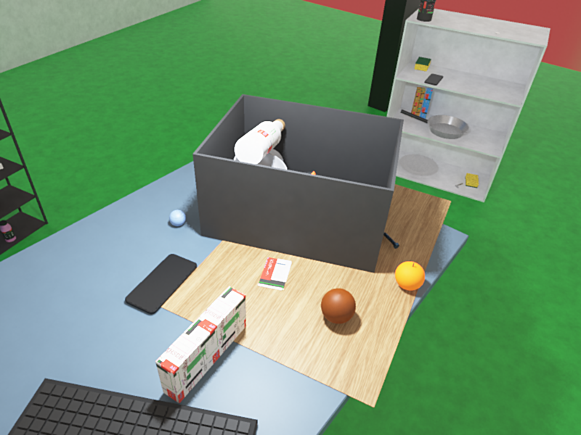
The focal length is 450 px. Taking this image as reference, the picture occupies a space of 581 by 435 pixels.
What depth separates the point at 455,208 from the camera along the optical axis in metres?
2.63

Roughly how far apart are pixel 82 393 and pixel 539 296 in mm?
2057

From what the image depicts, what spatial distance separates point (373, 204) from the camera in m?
0.87

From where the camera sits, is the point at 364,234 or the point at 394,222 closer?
the point at 364,234

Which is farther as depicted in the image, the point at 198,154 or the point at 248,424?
the point at 198,154

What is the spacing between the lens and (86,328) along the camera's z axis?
0.83 m

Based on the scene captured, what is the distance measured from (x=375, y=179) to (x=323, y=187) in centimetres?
34.5

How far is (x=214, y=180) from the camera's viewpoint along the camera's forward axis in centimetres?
93.1

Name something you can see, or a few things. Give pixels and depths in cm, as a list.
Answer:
- box (202, 344): 72.4 cm
- phone (160, 283): 91.5 cm
- ball (177, 217): 104.4 cm

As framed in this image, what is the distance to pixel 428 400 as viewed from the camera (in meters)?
1.70

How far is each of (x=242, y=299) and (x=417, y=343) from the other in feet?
4.32

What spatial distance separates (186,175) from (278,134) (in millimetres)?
340

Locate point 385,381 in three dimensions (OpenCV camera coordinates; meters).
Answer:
(0.366, 0.635, 1.747)

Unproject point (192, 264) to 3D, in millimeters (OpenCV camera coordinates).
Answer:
(-207, 99, 961)

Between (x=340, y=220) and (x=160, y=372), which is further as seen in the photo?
(x=340, y=220)

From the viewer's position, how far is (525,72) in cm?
248.6

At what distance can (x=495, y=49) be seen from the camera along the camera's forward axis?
248.9cm

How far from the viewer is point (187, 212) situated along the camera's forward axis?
3.637ft
